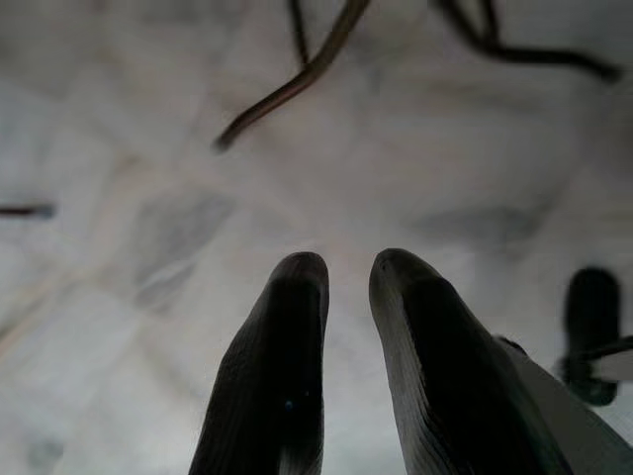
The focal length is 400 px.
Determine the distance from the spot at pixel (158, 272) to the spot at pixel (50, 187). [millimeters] Around 290 mm, point to point.
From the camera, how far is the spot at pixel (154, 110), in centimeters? 74.6 cm from the camera.
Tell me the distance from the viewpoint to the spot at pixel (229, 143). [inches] That's 28.0 in.
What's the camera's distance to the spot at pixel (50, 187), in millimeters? The depth is 777 mm.
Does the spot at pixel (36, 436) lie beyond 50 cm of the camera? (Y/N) Y
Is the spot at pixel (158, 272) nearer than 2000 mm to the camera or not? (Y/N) Y
